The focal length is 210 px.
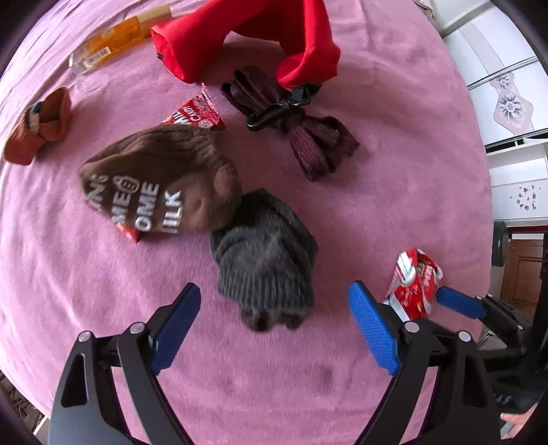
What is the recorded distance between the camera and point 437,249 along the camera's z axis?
17.6cm

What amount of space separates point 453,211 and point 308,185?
19.8 cm

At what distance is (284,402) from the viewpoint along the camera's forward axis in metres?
0.137

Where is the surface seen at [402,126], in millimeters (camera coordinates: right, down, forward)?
(131, -106, 169)

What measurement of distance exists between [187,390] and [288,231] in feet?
0.494

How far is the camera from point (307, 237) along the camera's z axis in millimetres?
120

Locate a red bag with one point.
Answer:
(247, 34)

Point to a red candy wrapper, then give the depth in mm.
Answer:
[195, 115], 110 mm

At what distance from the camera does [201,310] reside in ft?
0.418

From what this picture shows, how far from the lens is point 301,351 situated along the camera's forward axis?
0.140m

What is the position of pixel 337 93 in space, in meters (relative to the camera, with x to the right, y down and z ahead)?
(0.056, -0.120, 0.153)

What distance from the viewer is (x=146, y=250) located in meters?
0.121

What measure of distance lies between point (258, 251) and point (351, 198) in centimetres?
9.1

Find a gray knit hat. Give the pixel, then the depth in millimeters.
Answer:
[264, 260], 97 millimeters

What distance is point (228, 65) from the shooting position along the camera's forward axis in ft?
0.446

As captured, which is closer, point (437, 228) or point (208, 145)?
point (208, 145)

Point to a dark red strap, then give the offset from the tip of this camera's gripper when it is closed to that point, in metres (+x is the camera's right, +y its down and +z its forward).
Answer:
[301,137], offset (0.018, -0.094, -0.003)

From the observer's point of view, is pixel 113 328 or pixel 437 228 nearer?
pixel 113 328

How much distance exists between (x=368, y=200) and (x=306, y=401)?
18.4 centimetres

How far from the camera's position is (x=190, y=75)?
0.117m

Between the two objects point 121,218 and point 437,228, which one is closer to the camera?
point 121,218
